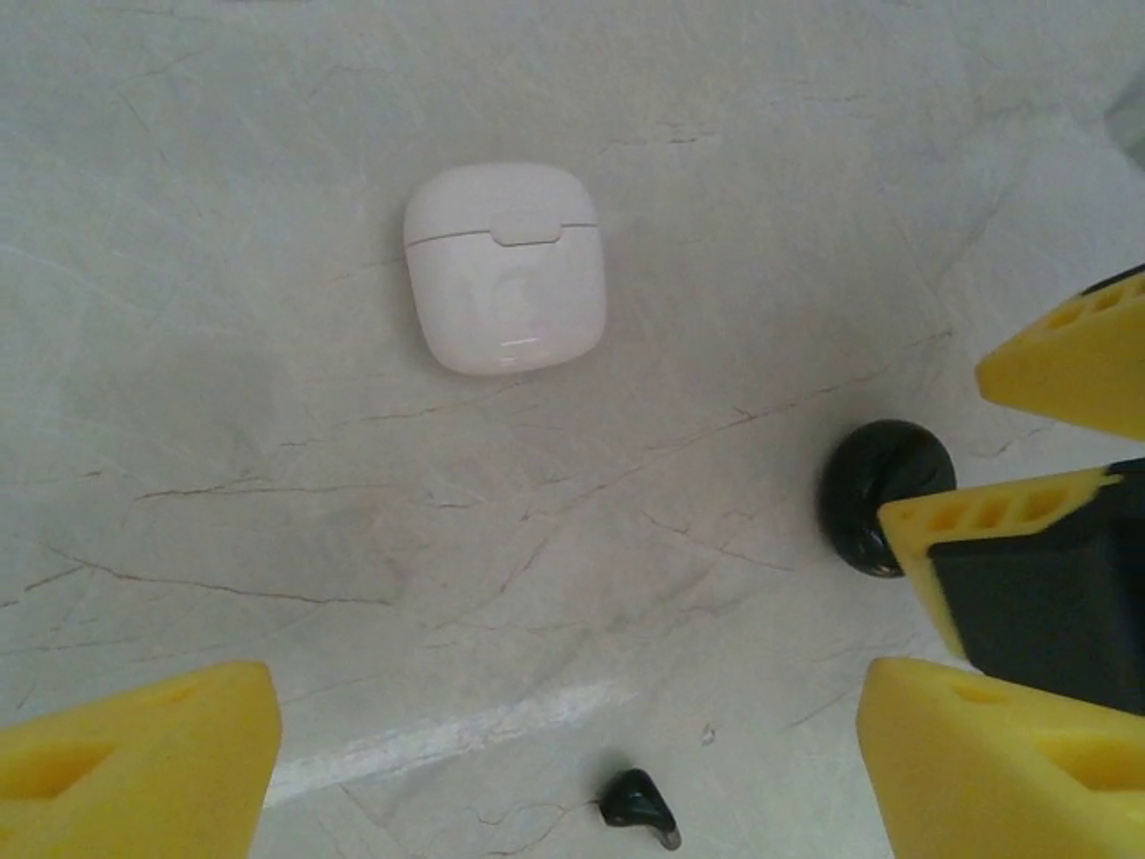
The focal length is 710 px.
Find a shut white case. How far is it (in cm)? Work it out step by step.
Position in the image: (503, 269)
Edges: (488, 164), (525, 370)
Size in the image = sqrt((525 - 488)**2 + (370 - 164)**2) = 209 px
Physical size ~ 4.4 cm
Depth = focal length * physical size / size in the image = 710 * 4.4 / 209 = 14.9 cm
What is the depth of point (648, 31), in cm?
18.5
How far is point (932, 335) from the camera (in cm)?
24.3
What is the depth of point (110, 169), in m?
0.132
